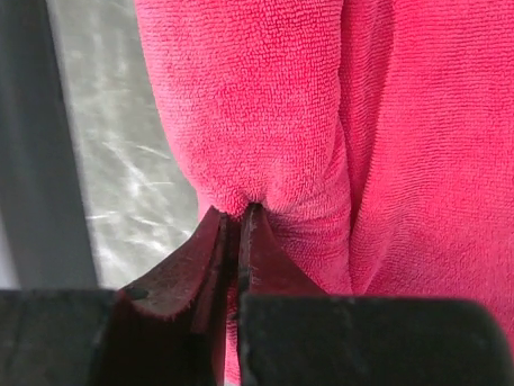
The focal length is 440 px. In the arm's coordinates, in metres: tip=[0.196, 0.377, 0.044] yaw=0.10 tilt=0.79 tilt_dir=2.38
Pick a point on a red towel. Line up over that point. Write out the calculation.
Red towel: pixel (376, 60)
Spot straight below the gripper: (281, 185)
Gap right in the image ≈ 0.036 m
Gap up in the image ≈ 0.050 m
Image right, in the arm's axes = (cos(yaw), sin(yaw)) = (cos(0.10), sin(0.10)) = (0.995, 0.100)
Image up, in the arm's axes = (-sin(yaw), cos(yaw)) = (-0.100, 0.995)
Move = gap right × image right + gap up × image up = 0.036 × (0.995, 0.100) + 0.050 × (-0.100, 0.995) = (0.031, 0.053) m
Goal = tip + move = (0.196, 0.377) + (0.031, 0.053) = (0.227, 0.430) m
Length of the move = √(0.031² + 0.053²) = 0.061 m
Lined up to begin with (within 0.02 m)? 0.061 ≥ 0.02, so no
